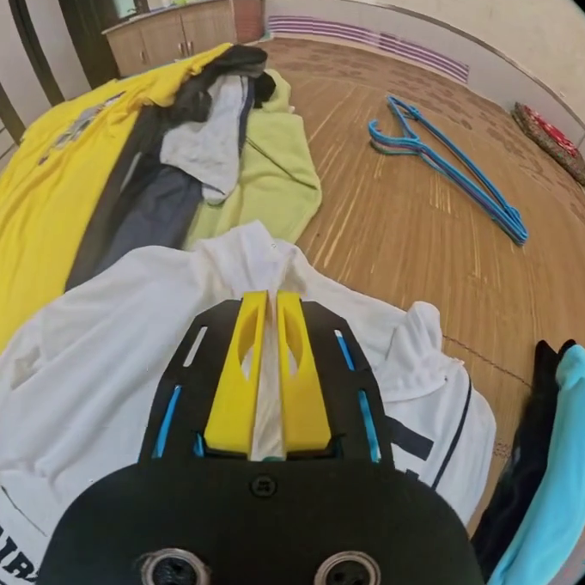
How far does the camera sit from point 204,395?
2.6 inches
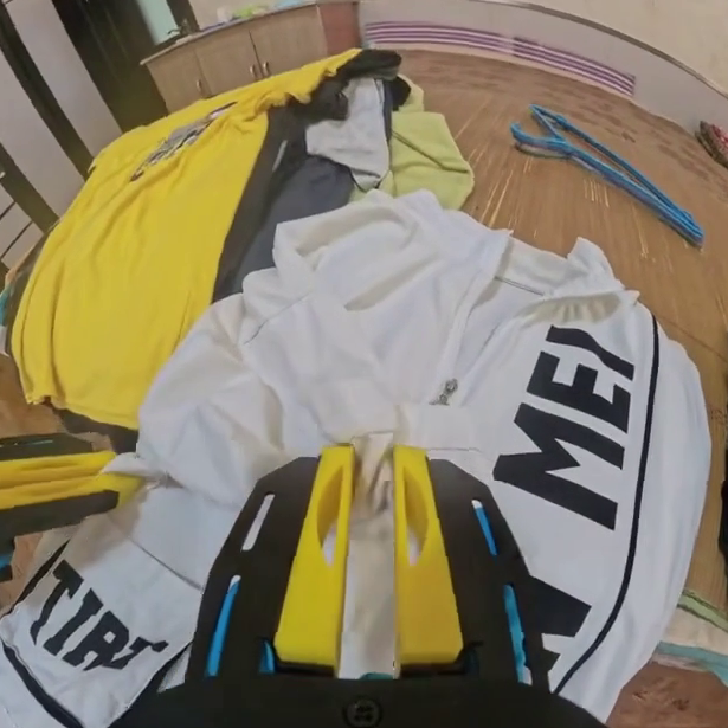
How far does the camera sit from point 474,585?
2.4 inches
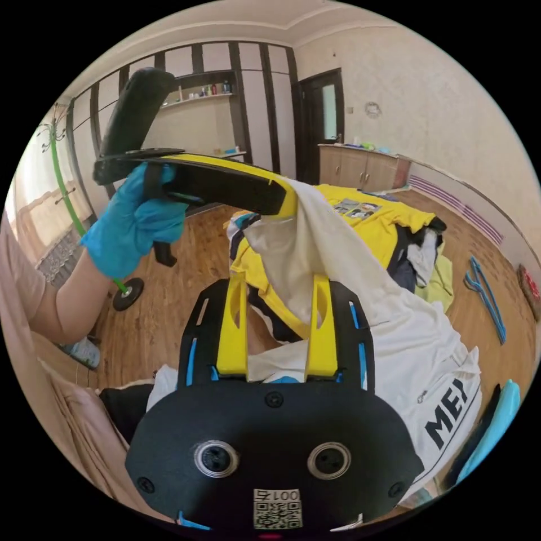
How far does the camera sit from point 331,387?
1.8 inches
